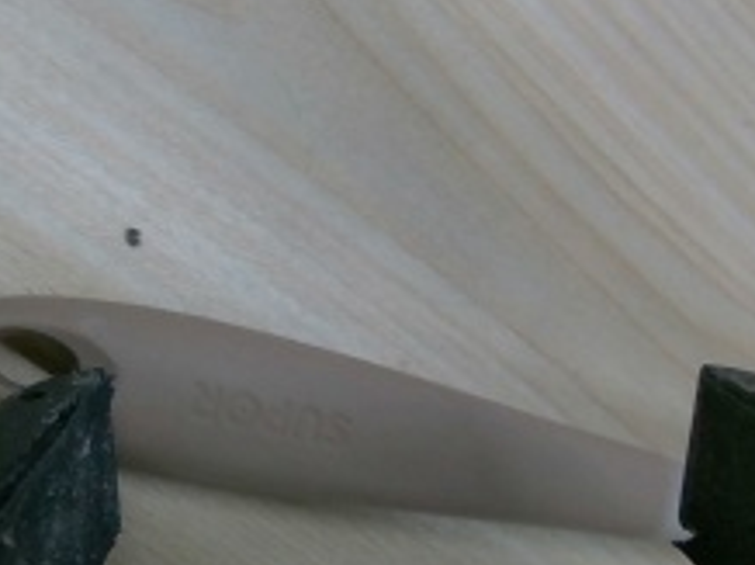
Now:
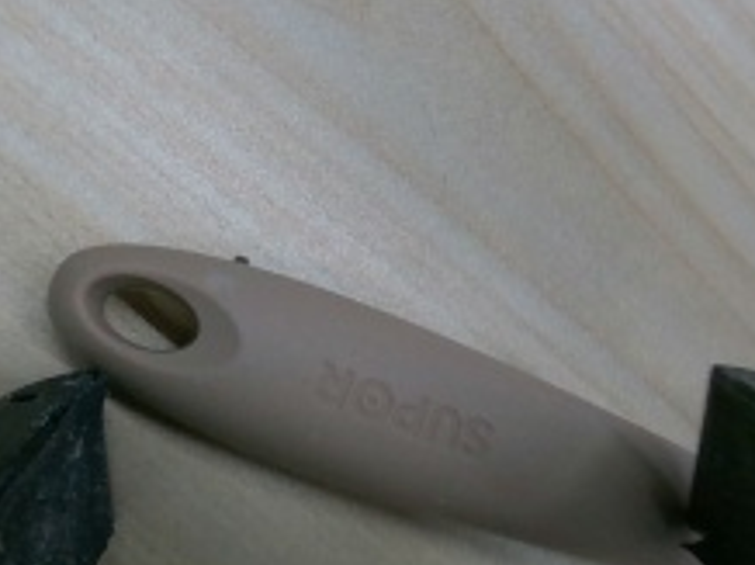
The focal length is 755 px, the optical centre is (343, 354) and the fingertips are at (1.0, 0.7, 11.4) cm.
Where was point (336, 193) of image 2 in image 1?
[214, 167]
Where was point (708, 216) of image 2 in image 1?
[539, 172]
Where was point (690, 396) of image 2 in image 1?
[536, 330]
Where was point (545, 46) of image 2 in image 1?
[389, 30]
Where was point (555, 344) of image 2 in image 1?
[417, 290]
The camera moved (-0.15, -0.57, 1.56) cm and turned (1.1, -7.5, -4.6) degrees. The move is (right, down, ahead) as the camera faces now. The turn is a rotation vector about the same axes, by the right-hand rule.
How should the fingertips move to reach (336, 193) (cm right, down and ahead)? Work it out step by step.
In image 1: (214, 167)
Lens distortion: small
With the camera's turn undone = (214, 167) rotated by (-1.1, 7.5, 4.6) degrees = (329, 179)
Parallax in y = 179 - 193 = -14 px
Pixels from centre = 179 - 354 = -175 px
Depth = (focal length * move down - pixels from centre * move ahead) / parallax = (755 * (-0.57) - (-175) * 1.56) / (-14) = (-430.35 - (-273)) / (-14) = -157.35 / (-14) = 11.2 cm
Right of the camera = (x - centre x) * depth / focal length = (336 - 343) * 11.2 / 755 = -0.1 cm
Down from the camera = (y - centre y) * depth / focal length = (193 - 354) * 11.2 / 755 = -2.4 cm
From the fingertips = (right, down, depth) - fingertips = (-0.1, -2.4, 11.2) - (1.0, 0.7, 11.4) = (-1.1, -3.1, -0.2) cm
Would closing now pinch that exact spot? no
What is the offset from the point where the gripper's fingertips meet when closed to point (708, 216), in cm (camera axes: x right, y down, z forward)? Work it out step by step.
In image 1: (539, 172)
Lens distortion: small
With the camera's turn undone = (539, 172) rotated by (-1.1, 7.5, 4.6) degrees = (662, 200)
Parallax in x = 662 - 708 = -46 px
Pixels from centre = 662 - 343 = 319 px
Depth = (focal length * move right - pixels from centre * move ahead) / parallax = (755 * (-0.15) - 319 * 1.56) / (-46) = (-113.25 - 497.64) / (-46) = -610.89 / (-46) = 13.3 cm
Right of the camera = (x - centre x) * depth / focal length = (708 - 343) * 13.3 / 755 = 6.4 cm
Down from the camera = (y - centre y) * depth / focal length = (216 - 354) * 13.3 / 755 = -2.4 cm
From the fingertips = (right, down, depth) - fingertips = (6.4, -2.4, 13.3) - (1.0, 0.7, 11.4) = (5.4, -3.1, 1.9) cm
Would closing now pinch that exact spot? no
